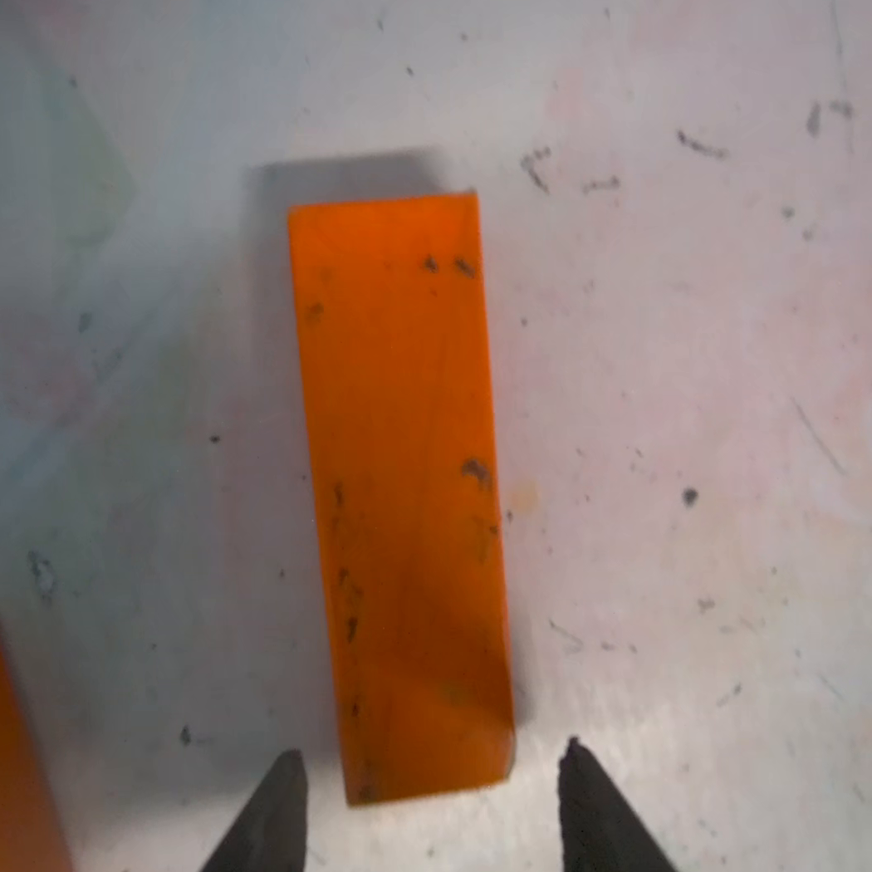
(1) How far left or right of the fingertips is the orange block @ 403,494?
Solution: left: 5 mm
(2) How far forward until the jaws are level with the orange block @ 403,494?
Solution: around 6 mm
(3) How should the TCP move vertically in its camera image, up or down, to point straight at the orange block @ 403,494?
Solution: up
